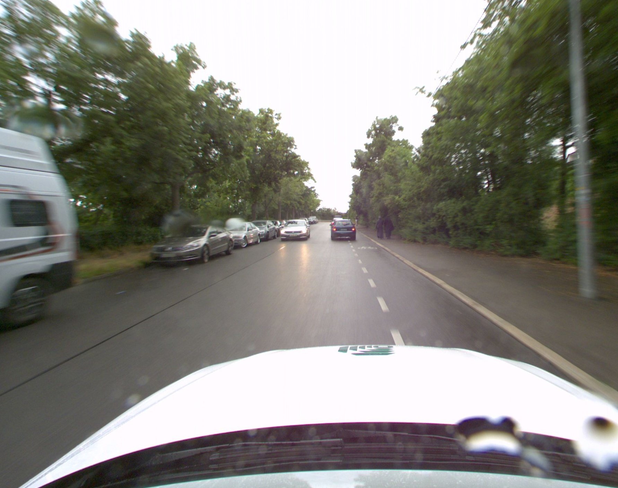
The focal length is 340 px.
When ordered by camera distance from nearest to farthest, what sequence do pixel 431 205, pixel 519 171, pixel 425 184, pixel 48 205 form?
pixel 48 205, pixel 519 171, pixel 431 205, pixel 425 184

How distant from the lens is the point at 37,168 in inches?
251

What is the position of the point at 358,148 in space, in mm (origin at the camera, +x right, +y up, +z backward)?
(4779, 8872, -30741)

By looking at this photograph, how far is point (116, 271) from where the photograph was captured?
11.6m

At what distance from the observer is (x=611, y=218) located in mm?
7379

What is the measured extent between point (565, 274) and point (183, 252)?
459 inches

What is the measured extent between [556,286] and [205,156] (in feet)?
60.0

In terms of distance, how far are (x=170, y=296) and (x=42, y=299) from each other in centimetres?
190

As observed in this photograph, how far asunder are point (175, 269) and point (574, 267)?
12231mm

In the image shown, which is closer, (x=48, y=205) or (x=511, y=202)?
(x=48, y=205)

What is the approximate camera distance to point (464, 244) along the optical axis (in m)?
14.0

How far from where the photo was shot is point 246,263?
12120 mm

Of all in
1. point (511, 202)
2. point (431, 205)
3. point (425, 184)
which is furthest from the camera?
point (425, 184)

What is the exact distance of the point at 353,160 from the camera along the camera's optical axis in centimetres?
3105

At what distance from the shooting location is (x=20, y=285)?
5.92 m

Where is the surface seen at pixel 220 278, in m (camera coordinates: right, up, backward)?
(-2.20, -0.86, -9.31)

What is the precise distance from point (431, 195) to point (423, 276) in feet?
34.6

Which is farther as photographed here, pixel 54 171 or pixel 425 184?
pixel 425 184

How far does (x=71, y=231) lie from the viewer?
6.81 meters

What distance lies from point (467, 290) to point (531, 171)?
800 cm

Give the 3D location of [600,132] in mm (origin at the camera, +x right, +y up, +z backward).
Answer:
(5730, 2152, -5648)

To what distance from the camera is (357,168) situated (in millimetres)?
32313

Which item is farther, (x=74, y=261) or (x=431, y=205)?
(x=431, y=205)
